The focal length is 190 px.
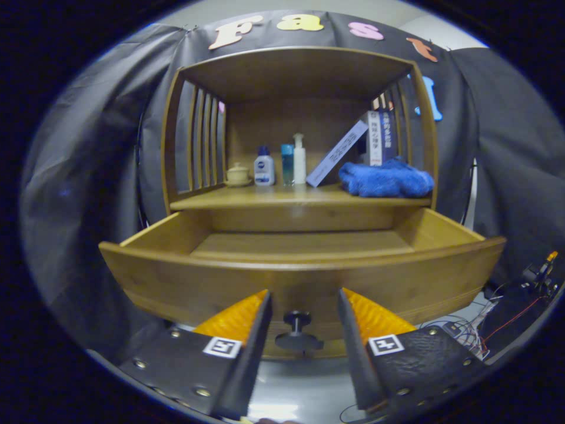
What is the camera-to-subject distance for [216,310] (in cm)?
16.0

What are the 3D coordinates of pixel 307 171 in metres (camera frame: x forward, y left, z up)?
(0.640, -0.083, 0.158)

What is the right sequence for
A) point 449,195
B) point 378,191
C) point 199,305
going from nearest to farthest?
point 199,305 → point 378,191 → point 449,195

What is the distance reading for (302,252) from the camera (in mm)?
376

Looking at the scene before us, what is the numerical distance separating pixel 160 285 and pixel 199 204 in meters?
0.224

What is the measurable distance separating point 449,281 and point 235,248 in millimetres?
390

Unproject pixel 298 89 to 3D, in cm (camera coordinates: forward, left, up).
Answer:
(49.4, -3.3, 44.9)

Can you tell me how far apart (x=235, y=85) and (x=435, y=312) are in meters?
0.705

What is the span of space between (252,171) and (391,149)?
0.457 metres

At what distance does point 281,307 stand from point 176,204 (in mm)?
333

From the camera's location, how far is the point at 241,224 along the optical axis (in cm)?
48.7

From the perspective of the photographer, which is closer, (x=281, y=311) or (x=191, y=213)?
(x=281, y=311)

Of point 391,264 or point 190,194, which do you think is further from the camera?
point 190,194

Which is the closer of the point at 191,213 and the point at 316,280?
the point at 316,280

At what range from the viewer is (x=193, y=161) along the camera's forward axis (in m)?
0.445

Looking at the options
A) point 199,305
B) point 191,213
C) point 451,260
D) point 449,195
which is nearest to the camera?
point 451,260

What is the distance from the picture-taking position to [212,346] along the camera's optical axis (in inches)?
2.42

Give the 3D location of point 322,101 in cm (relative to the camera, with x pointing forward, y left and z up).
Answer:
(56.5, -12.7, 45.0)

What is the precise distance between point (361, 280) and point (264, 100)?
27.70 inches

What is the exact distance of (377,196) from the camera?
312 mm

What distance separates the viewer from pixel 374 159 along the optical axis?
17.71 inches

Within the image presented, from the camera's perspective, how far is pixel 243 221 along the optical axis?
484mm

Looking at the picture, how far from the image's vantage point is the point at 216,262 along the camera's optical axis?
0.141 meters
